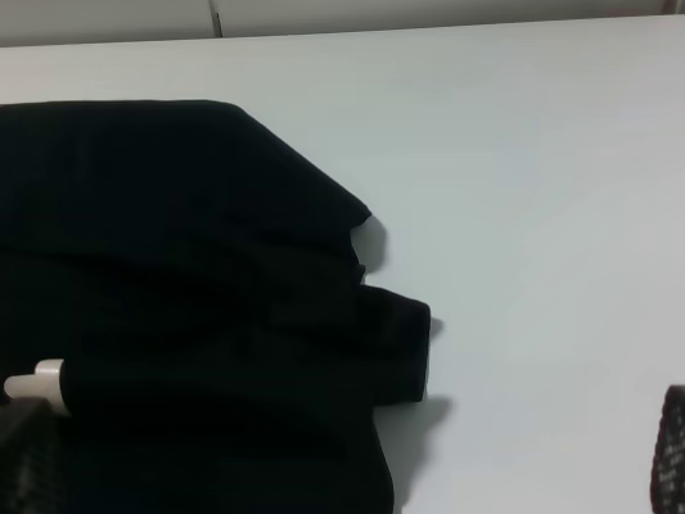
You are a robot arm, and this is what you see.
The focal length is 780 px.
1. What is the depth value of the black short sleeve near (149, 262)? No need to be exact.
47 centimetres
2. depth of the surface at (492, 395)
No need to be exact.
43 centimetres
3. Which of the surface at (662, 369) and the surface at (271, 121) is the camera farther from?
the surface at (271, 121)
4. distance the surface at (210, 270) and the black short sleeve near (149, 262)
No need to be exact.
4 centimetres
5. Which sits further from the lens, the surface at (81, 401) or the surface at (490, 125)?
the surface at (490, 125)
6. Of the two, the surface at (599, 81) and the surface at (210, 270), which is closest to the camera?
the surface at (210, 270)
7. how far between the surface at (81, 401) and the surface at (492, 395)
No need to be exact.
22 centimetres
